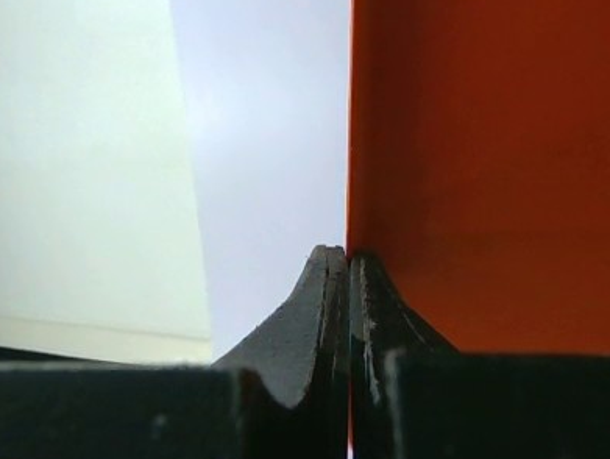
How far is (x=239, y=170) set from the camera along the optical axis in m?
0.692

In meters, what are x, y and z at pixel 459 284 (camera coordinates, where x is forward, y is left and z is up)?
(0.162, -0.041, -0.015)

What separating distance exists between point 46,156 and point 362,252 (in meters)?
1.070

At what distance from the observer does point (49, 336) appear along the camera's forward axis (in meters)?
1.088

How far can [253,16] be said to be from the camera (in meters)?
0.671

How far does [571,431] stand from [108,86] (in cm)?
107.9

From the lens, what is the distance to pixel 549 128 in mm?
151

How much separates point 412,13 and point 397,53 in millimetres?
11

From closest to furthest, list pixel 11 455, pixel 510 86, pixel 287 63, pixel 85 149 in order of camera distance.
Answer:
pixel 11 455 → pixel 510 86 → pixel 287 63 → pixel 85 149

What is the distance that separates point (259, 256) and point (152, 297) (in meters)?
0.348

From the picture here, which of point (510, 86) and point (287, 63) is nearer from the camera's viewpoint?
point (510, 86)

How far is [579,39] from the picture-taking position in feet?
0.475

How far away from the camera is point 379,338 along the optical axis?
3.55 inches

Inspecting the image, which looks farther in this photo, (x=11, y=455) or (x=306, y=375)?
(x=306, y=375)

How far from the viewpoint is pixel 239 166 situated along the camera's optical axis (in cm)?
69.1

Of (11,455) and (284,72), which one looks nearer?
(11,455)

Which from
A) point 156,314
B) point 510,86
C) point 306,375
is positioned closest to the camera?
point 306,375

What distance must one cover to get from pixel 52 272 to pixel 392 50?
1.044 metres

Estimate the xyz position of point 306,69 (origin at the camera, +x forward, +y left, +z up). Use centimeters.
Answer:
(64.0, -0.2, 16.9)

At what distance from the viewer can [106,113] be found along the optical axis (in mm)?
1026

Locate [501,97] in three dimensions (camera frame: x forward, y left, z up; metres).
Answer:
(0.150, -0.050, 0.033)

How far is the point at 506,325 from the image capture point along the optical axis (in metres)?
0.165
